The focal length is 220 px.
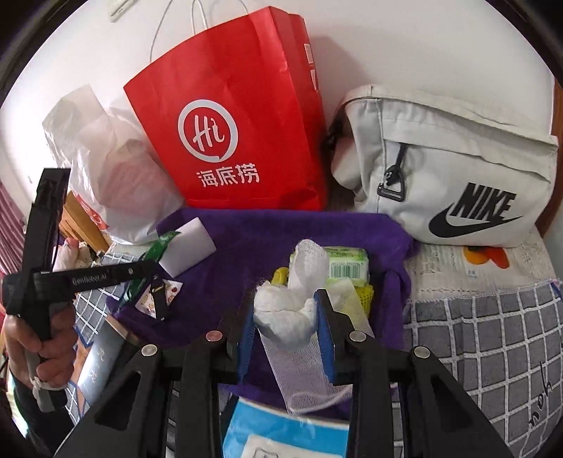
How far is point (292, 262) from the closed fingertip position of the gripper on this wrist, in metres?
0.023

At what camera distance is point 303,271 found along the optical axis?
0.125 meters

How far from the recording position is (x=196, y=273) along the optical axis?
279mm

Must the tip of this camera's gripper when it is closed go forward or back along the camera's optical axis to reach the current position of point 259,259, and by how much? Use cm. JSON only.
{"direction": "forward", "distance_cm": 14.1}

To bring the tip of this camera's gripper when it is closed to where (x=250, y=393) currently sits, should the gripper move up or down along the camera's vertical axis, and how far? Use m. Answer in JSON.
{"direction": "down", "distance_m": 0.084}

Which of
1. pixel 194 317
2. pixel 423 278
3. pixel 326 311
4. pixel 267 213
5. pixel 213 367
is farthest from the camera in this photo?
pixel 267 213

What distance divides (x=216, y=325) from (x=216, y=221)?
6.16 inches

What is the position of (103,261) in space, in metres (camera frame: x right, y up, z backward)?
(-0.411, -0.049, -0.360)

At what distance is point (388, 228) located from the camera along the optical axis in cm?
21.6

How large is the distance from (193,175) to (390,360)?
1.003ft

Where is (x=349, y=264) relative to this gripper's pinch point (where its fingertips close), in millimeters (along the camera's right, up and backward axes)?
(55, 15, -56)

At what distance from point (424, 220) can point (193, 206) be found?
0.340 metres

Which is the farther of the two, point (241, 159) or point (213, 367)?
point (241, 159)

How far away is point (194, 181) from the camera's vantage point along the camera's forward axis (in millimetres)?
289

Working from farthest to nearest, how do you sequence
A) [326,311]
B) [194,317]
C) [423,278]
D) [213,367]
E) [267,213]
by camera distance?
[267,213], [194,317], [423,278], [326,311], [213,367]

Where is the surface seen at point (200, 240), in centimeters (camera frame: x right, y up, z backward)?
(-11.4, -0.1, -27.5)

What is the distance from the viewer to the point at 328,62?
222 mm

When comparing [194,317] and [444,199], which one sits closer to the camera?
[444,199]

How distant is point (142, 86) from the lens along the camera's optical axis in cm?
17.7

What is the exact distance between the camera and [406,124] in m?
0.166

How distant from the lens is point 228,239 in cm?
30.5

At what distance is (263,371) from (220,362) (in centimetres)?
13.7

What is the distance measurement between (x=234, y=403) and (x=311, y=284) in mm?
151

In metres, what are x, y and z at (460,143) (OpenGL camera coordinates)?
(0.172, 0.095, -0.146)

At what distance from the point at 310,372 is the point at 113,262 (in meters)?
0.438

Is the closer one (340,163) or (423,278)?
(423,278)

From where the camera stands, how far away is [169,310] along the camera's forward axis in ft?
0.796
